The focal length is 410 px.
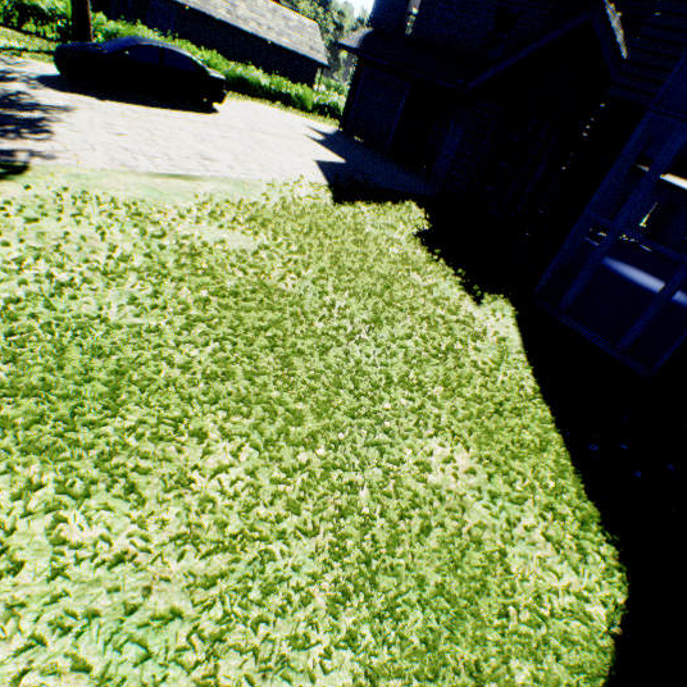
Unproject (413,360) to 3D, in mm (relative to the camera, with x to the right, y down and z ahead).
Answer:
(1005, 248, 5778)

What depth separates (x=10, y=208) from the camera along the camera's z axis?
21.4 feet

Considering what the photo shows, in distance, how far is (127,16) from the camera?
104ft

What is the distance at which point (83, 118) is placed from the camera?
10665mm

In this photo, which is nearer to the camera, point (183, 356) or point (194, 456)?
point (194, 456)

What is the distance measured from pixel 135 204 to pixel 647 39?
881 centimetres

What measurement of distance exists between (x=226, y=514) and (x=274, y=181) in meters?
8.95

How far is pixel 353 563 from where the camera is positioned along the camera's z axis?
134 inches

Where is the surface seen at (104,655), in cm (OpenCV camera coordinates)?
(-145, 190, 257)

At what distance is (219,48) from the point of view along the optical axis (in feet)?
88.1

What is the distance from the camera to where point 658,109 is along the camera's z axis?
20.2 feet

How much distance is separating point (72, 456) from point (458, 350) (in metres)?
4.93

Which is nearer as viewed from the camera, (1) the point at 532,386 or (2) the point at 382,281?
(1) the point at 532,386

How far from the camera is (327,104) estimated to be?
29160mm

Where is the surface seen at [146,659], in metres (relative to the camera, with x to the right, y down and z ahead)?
(-1.21, 1.96, 2.60)

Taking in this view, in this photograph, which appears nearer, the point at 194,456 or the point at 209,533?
the point at 209,533

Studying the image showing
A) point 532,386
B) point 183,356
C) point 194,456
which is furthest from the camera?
point 532,386

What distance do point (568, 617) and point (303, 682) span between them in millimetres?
2290

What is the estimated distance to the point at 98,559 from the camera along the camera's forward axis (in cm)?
300

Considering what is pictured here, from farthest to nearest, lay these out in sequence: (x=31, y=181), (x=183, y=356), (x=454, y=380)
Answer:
(x=31, y=181) > (x=454, y=380) > (x=183, y=356)

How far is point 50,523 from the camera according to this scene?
3.05 metres

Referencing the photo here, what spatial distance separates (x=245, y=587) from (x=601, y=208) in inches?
444

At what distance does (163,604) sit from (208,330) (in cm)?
320
